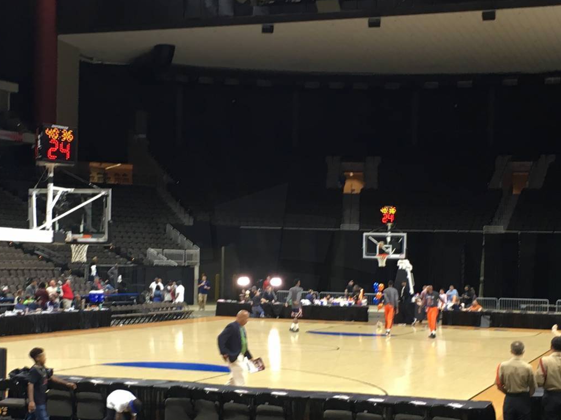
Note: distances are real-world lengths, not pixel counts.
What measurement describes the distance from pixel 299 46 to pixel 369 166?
859 cm

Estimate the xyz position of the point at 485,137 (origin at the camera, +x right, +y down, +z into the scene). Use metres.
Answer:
(9.68, -3.37, 44.49)

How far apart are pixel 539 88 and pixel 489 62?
3.89 metres

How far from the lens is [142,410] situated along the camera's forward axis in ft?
41.9

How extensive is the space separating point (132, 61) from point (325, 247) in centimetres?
1230

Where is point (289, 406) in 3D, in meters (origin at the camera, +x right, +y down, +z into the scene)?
(0.12, 2.65, 12.27)

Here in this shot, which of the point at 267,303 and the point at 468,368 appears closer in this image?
the point at 468,368

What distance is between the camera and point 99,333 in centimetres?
2740

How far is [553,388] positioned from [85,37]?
31.5 metres

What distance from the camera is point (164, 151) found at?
149 feet

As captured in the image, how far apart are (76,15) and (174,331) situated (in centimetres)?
1502

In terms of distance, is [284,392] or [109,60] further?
[109,60]

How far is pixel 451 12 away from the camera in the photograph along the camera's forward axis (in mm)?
32538

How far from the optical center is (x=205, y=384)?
13134mm

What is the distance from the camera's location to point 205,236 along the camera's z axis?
42870mm

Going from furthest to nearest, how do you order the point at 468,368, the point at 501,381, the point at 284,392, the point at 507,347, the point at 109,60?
the point at 109,60 > the point at 507,347 > the point at 468,368 > the point at 284,392 > the point at 501,381

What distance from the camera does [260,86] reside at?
46482 mm

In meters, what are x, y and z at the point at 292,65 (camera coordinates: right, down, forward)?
(0.51, -6.68, 43.73)

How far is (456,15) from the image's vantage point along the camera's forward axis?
3308 centimetres

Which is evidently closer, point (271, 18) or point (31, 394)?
point (31, 394)

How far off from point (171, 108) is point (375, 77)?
33.0 ft

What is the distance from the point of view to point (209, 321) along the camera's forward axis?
109 feet

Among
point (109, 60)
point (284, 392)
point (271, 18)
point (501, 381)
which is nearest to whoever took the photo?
point (501, 381)
